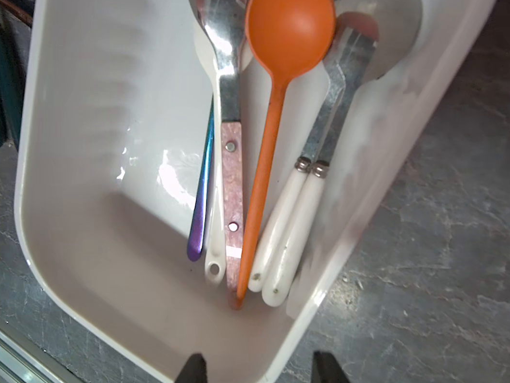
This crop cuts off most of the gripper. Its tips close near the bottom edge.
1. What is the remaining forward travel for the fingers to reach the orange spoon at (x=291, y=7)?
10.4 cm
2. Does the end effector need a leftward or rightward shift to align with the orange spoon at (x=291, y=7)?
right
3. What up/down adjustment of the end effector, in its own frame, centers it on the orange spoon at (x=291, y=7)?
up: 9.1 cm
